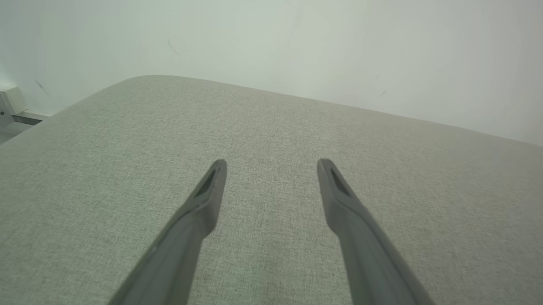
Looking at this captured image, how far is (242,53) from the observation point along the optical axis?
58.7 cm

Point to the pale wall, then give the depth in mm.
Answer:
[296,39], 562 mm

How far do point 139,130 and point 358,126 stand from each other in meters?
0.32

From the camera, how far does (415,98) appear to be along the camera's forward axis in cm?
61.9

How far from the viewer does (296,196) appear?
0.22 meters

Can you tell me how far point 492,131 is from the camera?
647 millimetres

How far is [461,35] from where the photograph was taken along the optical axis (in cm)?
52.9

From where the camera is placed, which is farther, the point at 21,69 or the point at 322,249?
the point at 21,69

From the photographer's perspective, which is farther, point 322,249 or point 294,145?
point 294,145

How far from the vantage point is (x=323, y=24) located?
0.54 m

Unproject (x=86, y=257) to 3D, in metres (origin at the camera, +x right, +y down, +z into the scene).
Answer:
(-0.136, 0.077, 0.154)

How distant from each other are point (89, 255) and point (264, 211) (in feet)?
0.45

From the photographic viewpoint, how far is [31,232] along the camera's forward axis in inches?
6.32

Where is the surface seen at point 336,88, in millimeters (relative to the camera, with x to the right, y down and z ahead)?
(177, -175, 622)

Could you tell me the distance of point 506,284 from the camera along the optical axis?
0.18 m

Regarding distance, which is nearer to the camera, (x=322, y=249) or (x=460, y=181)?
(x=322, y=249)

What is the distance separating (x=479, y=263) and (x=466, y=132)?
35.6 centimetres

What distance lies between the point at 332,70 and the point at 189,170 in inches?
19.66
